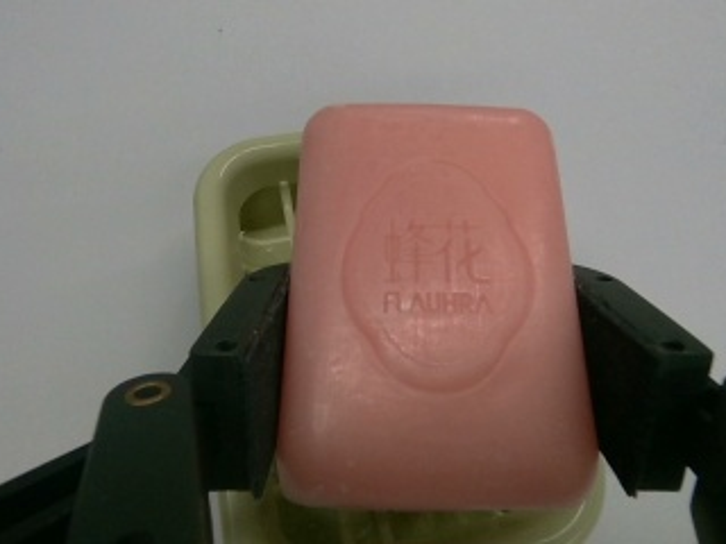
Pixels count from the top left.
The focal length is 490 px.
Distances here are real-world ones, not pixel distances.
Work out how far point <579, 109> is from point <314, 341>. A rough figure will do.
18 cm

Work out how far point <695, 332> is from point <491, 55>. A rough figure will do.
14 cm

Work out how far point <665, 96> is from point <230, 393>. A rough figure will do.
22 cm

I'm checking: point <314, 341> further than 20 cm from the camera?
No

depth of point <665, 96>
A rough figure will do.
20 cm

